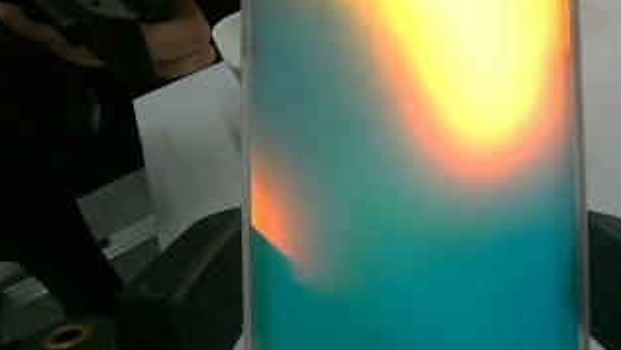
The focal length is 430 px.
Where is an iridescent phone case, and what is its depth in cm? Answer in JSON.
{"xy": [415, 246], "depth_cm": 7.7}
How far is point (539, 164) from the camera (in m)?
0.08
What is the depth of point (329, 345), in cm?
7.6
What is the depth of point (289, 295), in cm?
7.6
